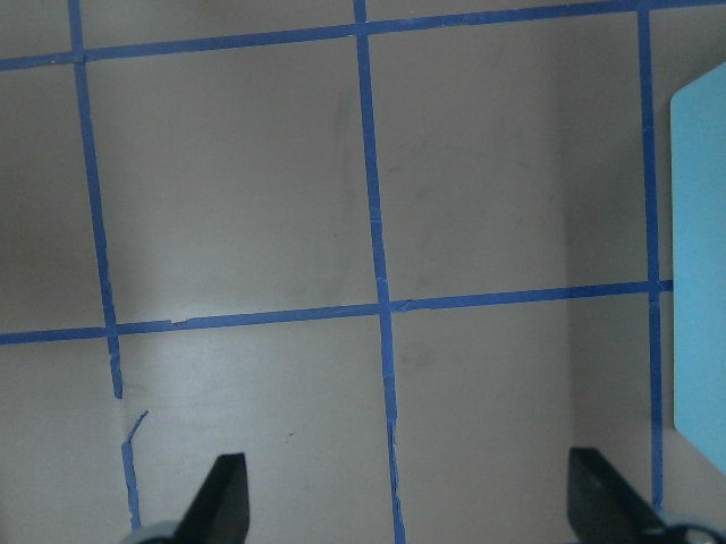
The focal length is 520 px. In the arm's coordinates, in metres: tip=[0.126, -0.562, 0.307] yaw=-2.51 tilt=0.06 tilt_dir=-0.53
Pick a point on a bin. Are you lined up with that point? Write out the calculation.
Bin: pixel (701, 261)
Spot straight below the gripper: (388, 323)
Gap right in the image ≈ 0.249 m
Gap up in the image ≈ 0.054 m
Image right, in the arm's axes = (cos(yaw), sin(yaw)) = (cos(-2.51), sin(-2.51)) = (-0.807, -0.590)
Image up, in the arm's axes = (-sin(yaw), cos(yaw)) = (0.590, -0.807)
Move = gap right × image right + gap up × image up = 0.249 × (-0.807, -0.590) + 0.054 × (0.590, -0.807) = (-0.169, -0.190) m
Goal = tip + move = (0.126, -0.562) + (-0.169, -0.190) = (-0.043, -0.752) m
Length of the move = √((-0.169)² + (-0.190)²) = 0.254 m
Lined up (within 0.02 m)? 0.254 ≥ 0.02, so no
